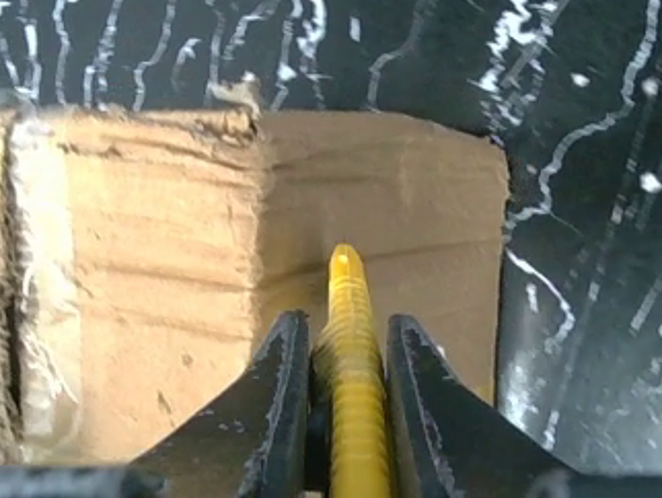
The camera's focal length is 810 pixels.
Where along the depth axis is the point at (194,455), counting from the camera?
Approx. 3.3 inches.
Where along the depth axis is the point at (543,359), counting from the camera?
Approx. 12.9 inches.
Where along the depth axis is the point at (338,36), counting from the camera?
Approx. 14.2 inches.
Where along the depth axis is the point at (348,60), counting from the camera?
Approx. 14.1 inches.
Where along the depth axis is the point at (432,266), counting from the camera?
Approx. 10.4 inches.
